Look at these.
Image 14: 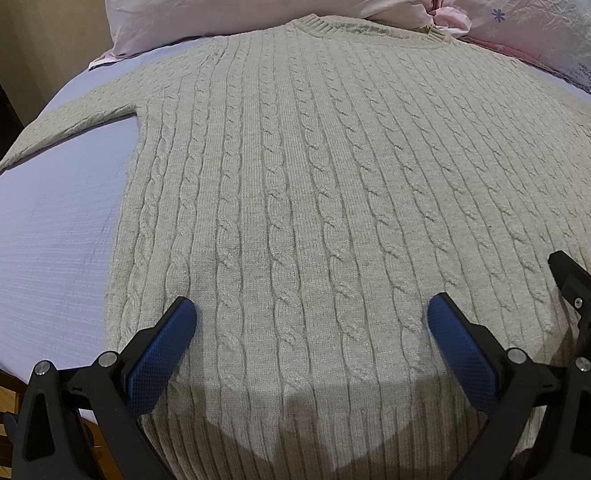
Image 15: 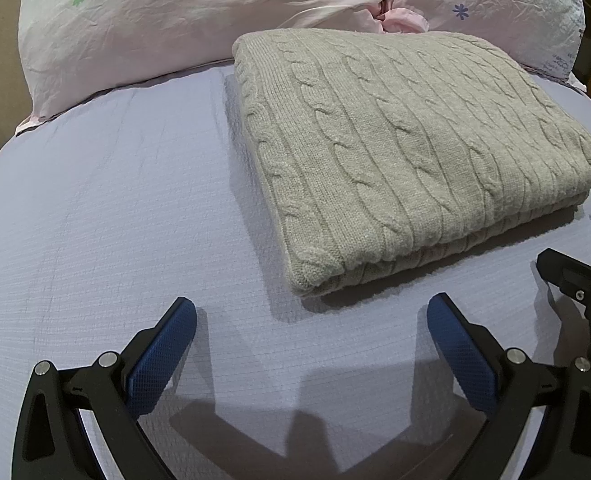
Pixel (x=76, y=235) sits 13.4 cm from the camera.
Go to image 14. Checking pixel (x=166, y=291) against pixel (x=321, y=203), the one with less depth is pixel (x=166, y=291).
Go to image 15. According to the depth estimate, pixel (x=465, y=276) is 11.5 cm from the camera.
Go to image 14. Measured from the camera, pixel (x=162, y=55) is 27.1 cm away.
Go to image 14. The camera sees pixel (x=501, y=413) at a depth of 4.1 cm.
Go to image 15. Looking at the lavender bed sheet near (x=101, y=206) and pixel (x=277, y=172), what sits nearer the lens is pixel (x=277, y=172).
